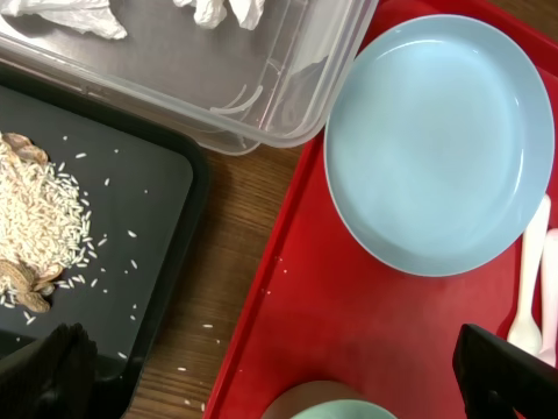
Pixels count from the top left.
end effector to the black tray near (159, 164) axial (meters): 0.17
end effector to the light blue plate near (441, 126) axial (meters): 0.21
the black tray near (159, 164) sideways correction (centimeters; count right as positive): -8
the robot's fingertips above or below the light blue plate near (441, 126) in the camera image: below
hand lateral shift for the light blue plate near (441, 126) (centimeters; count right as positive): +13
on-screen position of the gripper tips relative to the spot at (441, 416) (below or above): above
